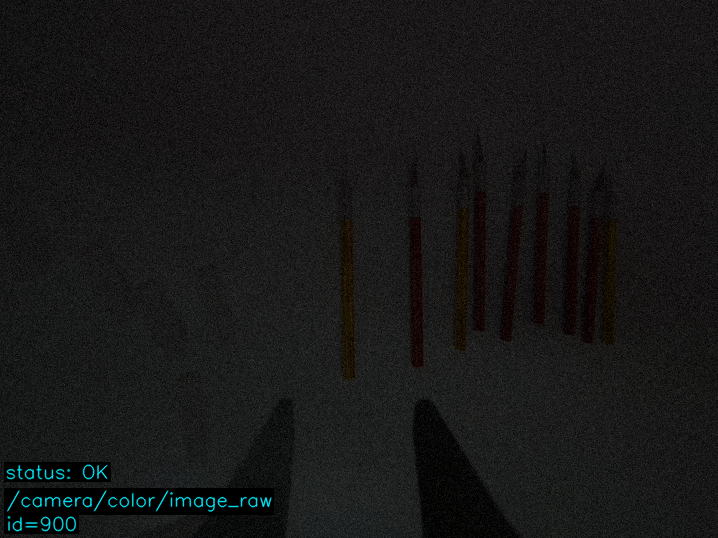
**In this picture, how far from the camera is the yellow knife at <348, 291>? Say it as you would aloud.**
nine inches

